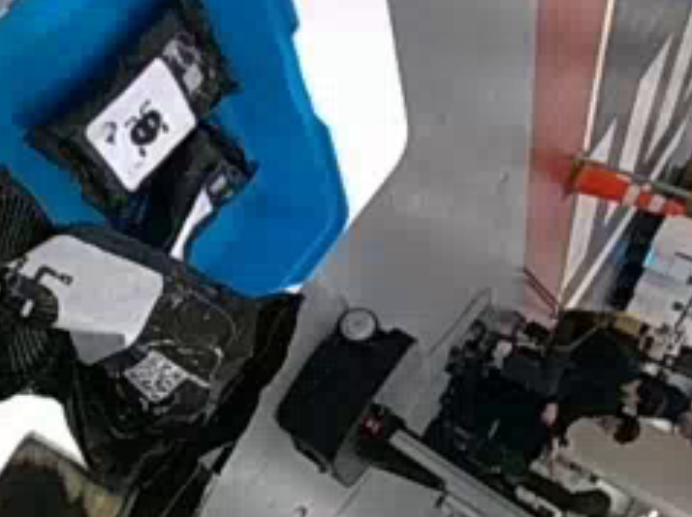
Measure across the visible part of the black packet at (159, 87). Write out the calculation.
Actual span ≈ 12.4 cm
Edge pixels: (73, 174), (213, 34)
Apparent span = √((213 - 73)² + (174 - 34)²) = 198 px
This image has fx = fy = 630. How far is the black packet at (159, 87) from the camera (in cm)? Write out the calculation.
Distance = focal length × actual span / apparent span = 630 × 12.4 / 198 = 39.5 cm
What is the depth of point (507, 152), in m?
3.269
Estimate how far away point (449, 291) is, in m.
3.501
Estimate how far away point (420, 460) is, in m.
2.294
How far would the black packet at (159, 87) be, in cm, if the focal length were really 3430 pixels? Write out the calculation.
Distance = focal length × actual span / apparent span = 3430 × 12.4 / 198 = 214.8 cm
